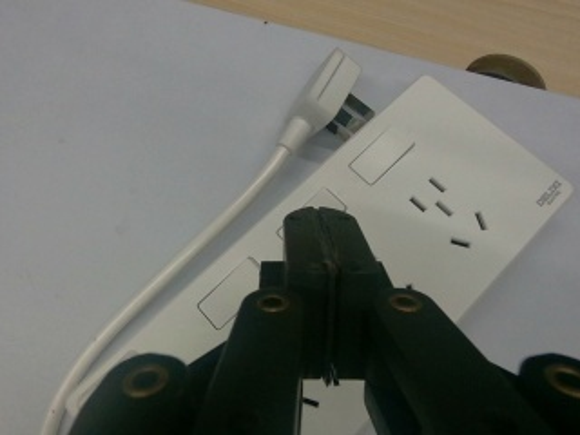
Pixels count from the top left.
> Not the pixel distance, the real one: how far is pixel <205, 299> from the power strip at <463, 182>, in inches?
4.7
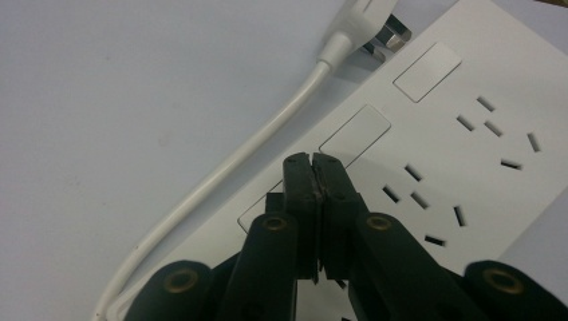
> Not the pixel distance, the real one: how far is the white power strip at <428, 166> from pixel <379, 246>, in inches?
2.6
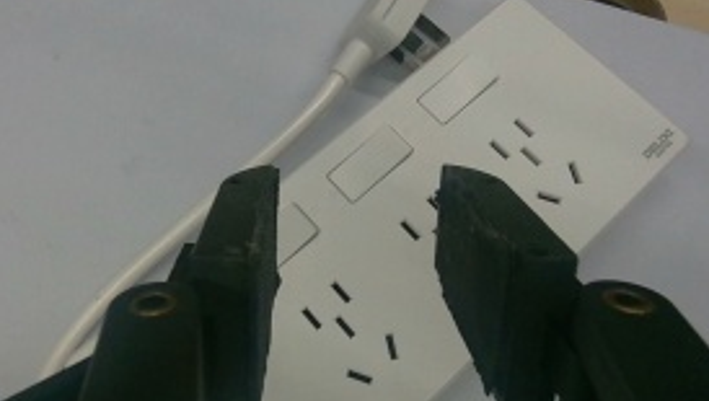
> Not the pixel distance, the real one: how far is pixel <195, 303> from the plug at <397, 11>, in inches?
6.3
